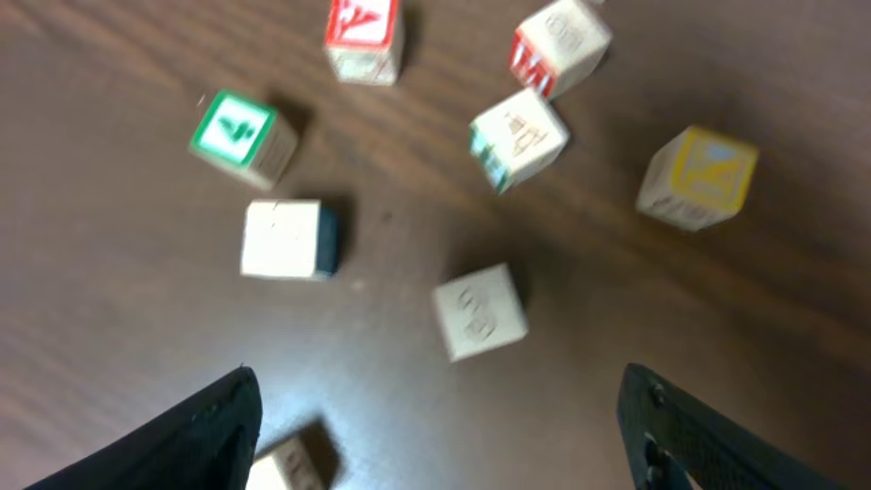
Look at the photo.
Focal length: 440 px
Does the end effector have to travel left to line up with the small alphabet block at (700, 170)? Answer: No
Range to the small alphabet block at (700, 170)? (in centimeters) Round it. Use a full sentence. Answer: The camera sees the small alphabet block at (700, 170) at a depth of 18cm.
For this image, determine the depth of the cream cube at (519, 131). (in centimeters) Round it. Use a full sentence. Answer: The estimated depth of the cream cube at (519, 131) from the camera is 18cm.
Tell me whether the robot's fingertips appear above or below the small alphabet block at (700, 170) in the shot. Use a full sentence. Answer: In the shot, the robot's fingertips are below the small alphabet block at (700, 170).
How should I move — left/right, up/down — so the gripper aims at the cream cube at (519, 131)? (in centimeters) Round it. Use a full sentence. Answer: Relative to where the gripper currently aims, the cream cube at (519, 131) lies 4cm to the right and 4cm up.
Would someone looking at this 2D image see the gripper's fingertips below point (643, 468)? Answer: No.
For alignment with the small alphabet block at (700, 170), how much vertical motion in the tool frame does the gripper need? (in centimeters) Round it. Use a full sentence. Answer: The up/down offset of the small alphabet block at (700, 170) from the tool axis, in the tool frame, is 2cm up.
